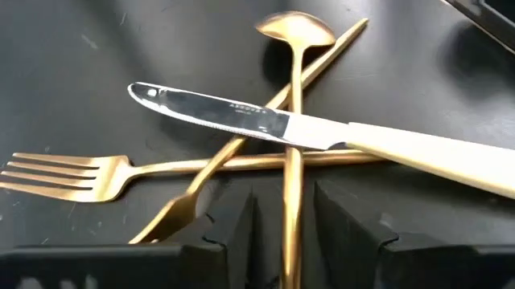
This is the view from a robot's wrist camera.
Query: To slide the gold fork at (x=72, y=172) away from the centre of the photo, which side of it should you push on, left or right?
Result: Right
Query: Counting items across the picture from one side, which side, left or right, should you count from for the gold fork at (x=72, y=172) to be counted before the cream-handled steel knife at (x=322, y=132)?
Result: Left
